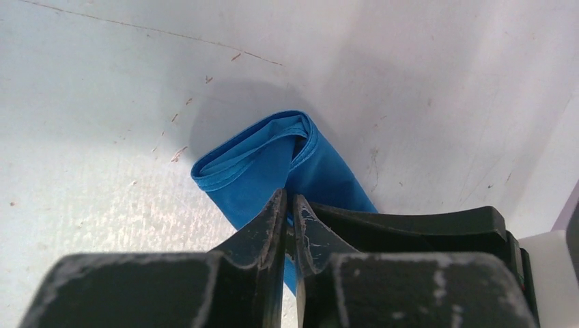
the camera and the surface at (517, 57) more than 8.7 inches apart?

yes

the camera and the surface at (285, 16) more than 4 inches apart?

yes

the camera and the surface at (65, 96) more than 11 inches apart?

no

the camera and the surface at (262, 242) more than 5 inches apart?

no

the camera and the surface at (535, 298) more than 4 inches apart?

yes

